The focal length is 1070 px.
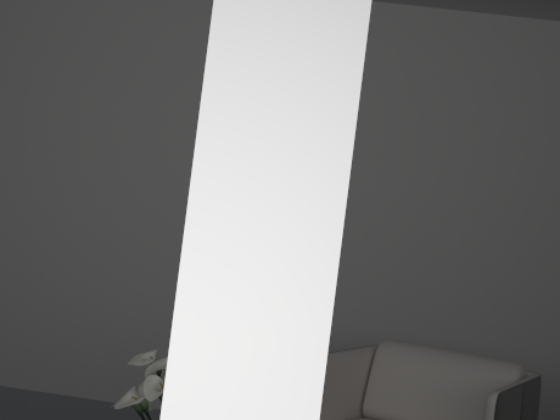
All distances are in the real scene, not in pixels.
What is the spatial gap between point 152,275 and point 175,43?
1.37 meters

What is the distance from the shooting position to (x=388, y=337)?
20.5ft

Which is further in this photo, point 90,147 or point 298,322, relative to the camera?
point 90,147

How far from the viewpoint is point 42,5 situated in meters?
6.22

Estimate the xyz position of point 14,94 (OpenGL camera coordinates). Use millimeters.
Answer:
(-1573, 685, -6212)

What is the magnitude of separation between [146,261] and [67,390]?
887 millimetres

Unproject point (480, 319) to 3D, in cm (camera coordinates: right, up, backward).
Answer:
(112, -62, -625)

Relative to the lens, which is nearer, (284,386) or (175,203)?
(284,386)

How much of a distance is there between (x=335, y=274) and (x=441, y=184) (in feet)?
18.9

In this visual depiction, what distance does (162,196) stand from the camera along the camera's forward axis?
20.4 ft

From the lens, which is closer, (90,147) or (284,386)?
(284,386)

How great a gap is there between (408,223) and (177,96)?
4.98 ft

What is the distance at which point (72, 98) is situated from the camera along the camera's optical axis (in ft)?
20.4

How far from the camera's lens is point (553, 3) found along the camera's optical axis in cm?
582

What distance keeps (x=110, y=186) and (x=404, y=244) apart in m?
1.73

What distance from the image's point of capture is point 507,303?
6.25 metres

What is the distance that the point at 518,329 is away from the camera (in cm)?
625

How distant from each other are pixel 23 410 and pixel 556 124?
3.36 metres

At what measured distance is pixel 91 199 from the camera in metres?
6.21

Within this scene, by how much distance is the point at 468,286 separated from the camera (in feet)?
20.5

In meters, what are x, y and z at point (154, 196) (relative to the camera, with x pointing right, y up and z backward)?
(-0.74, 0.08, -6.22)
